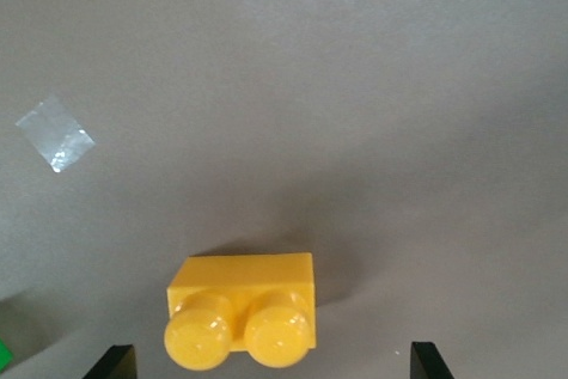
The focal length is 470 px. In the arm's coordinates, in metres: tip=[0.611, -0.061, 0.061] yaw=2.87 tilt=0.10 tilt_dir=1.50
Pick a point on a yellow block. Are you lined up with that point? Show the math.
Yellow block: at (249, 304)
Where the gripper would land: (277, 327)
Offset right in the picture ≈ -0.013 m
Offset up in the picture ≈ 0.002 m
Picture right, in the arm's axes = (cos(yaw), sin(yaw)) = (cos(2.87), sin(2.87)) = (-0.963, 0.268)
Picture up, in the arm's axes = (-sin(yaw), cos(yaw)) = (-0.268, -0.963)
Move = offset right · picture right + offset up · picture up = -0.013 · (-0.963, 0.268) + 0.002 · (-0.268, -0.963) = (0.012, -0.005) m
Goal = tip + move = (0.611, -0.061) + (0.012, -0.005) = (0.623, -0.066) m
Distance to move = √(0.012² + (-0.005)²) = 0.013 m
Lined up (within 0.02 m)? 0.013 < 0.02, so yes
